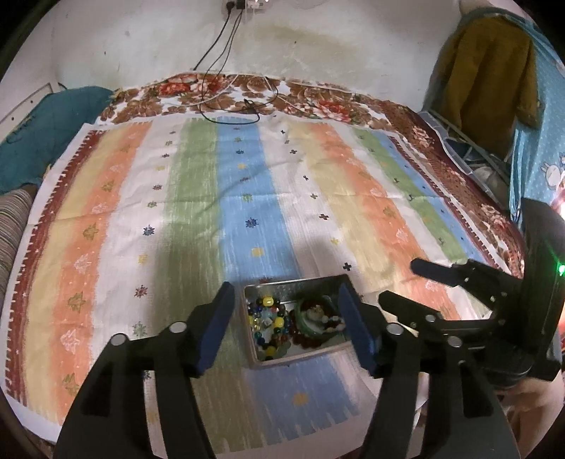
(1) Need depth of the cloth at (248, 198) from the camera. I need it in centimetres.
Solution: ~40.9 cm.
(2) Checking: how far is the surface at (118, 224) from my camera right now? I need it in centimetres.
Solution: ~30.4 cm.
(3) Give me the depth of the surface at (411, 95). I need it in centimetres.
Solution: ~95.6 cm.
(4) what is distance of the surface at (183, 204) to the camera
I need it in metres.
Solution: ~0.368 m.
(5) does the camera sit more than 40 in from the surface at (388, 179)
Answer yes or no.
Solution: No.
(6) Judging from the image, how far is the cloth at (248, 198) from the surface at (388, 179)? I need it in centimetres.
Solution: ~43.2 cm.
